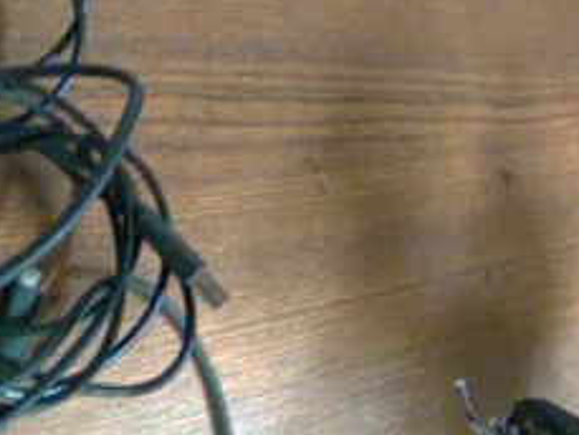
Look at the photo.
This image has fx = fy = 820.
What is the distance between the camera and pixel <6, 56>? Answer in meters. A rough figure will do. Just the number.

0.27

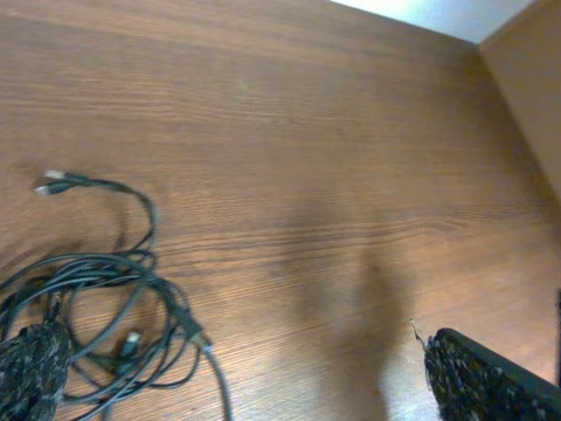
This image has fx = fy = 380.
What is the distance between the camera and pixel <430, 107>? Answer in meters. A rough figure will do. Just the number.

0.69

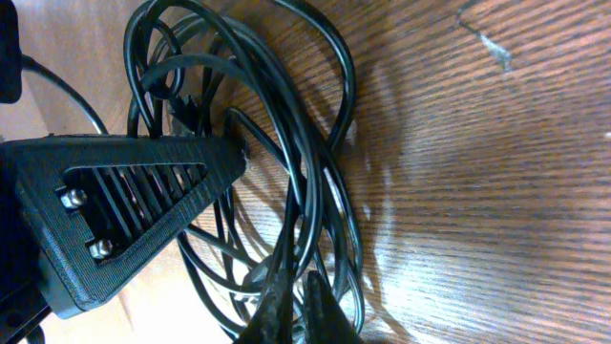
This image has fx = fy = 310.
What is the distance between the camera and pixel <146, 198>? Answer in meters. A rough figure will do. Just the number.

0.12

